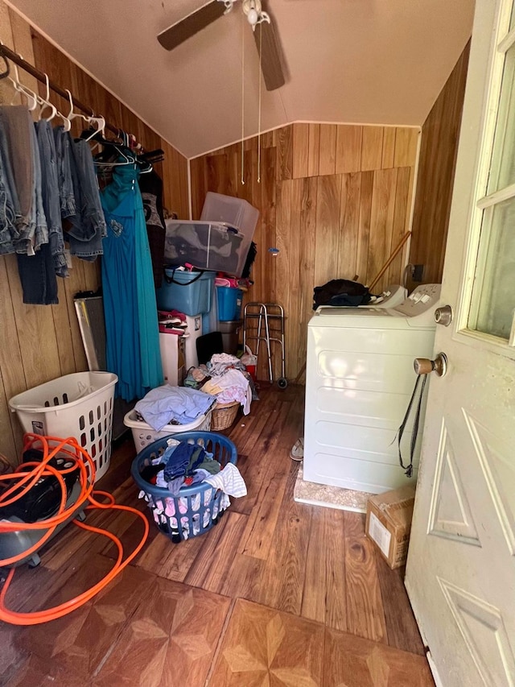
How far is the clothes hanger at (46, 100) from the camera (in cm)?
129.9
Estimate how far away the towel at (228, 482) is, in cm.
137.5
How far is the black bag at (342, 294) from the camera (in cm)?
216.2
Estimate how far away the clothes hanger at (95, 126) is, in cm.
156.0
